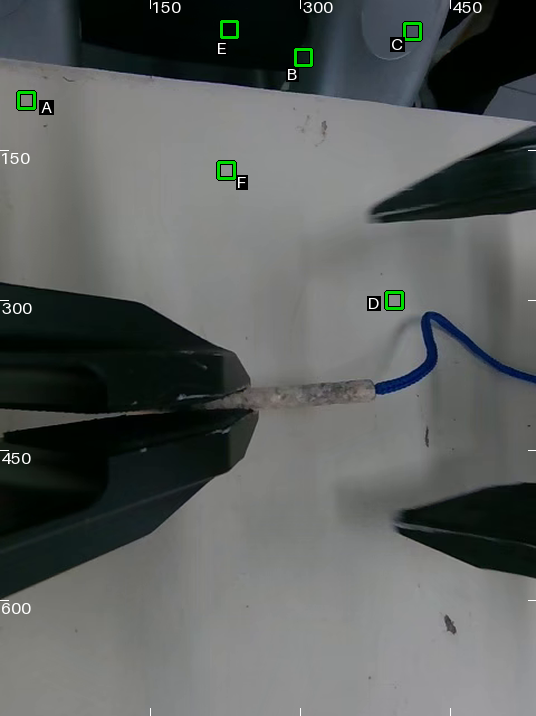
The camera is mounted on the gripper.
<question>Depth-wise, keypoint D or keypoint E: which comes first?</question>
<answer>keypoint D</answer>
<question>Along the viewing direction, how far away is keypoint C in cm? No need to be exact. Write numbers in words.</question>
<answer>twenty-eight centimetres</answer>
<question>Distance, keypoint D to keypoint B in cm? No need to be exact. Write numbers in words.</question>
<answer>twenty-six centimetres</answer>
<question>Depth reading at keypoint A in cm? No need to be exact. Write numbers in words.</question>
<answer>ten centimetres</answer>
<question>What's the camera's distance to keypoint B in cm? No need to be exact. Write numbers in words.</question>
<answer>thirty-one centimetres</answer>
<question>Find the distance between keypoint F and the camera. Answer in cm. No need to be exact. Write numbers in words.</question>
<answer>twelve centimetres</answer>
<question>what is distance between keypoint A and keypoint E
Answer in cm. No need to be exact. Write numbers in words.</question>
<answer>twenty-five centimetres</answer>
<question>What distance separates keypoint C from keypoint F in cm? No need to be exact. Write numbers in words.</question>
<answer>twenty-six centimetres</answer>
